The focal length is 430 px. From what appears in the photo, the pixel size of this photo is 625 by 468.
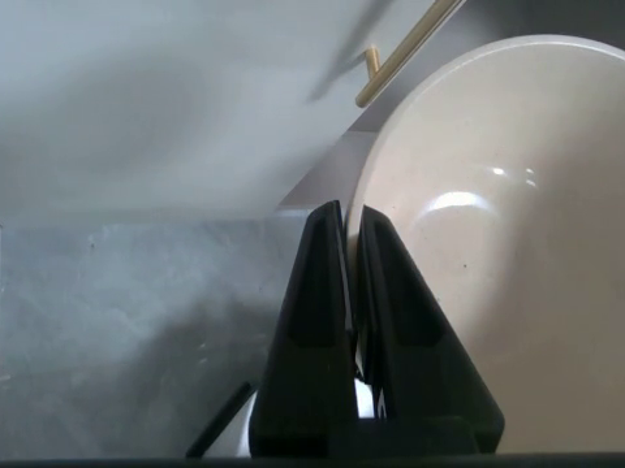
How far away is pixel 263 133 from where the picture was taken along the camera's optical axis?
429mm

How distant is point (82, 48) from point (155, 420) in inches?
25.30

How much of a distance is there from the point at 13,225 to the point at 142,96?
0.41 meters

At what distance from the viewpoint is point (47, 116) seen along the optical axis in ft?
1.12

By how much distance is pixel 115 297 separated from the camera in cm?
74.3

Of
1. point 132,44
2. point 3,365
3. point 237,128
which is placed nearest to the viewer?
point 132,44

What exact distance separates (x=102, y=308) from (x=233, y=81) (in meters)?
0.56

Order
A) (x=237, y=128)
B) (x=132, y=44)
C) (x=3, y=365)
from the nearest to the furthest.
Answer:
(x=132, y=44) → (x=237, y=128) → (x=3, y=365)

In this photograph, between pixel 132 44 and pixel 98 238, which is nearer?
pixel 132 44

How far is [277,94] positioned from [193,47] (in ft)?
0.29

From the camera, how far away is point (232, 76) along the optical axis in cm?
32.3

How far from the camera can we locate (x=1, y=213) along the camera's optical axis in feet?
1.81

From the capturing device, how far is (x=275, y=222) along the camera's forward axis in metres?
0.89

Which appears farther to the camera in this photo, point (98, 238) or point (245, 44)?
point (98, 238)

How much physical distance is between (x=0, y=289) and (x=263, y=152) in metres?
0.52

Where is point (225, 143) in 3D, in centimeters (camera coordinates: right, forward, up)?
(-8.9, 43.8, 9.3)

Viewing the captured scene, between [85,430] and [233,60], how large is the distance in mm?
666

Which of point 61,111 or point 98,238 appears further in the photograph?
point 98,238

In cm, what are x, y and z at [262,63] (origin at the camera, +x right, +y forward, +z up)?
(-3.7, 31.1, 12.5)

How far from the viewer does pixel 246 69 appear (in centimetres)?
31.8

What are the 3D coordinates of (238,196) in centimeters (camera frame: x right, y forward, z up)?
(-10.8, 62.7, 5.5)

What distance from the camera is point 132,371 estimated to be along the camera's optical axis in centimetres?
72.9

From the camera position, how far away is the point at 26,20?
0.24 metres
